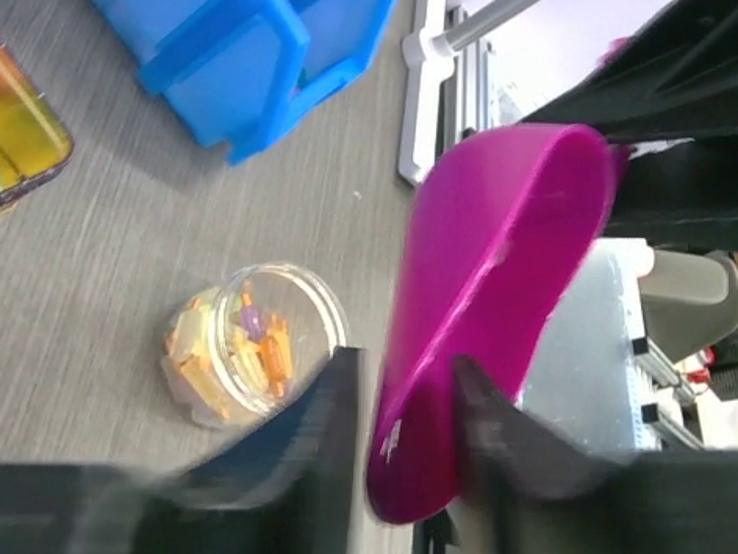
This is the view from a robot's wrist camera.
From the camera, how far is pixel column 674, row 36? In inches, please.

7.6 in

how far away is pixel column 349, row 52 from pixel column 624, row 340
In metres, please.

0.709 m

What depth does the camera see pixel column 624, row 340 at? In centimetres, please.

95.7 cm

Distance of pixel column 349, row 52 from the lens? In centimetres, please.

45.7 cm

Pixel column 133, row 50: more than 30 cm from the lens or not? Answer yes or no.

yes

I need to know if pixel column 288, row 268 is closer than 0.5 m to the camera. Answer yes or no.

yes

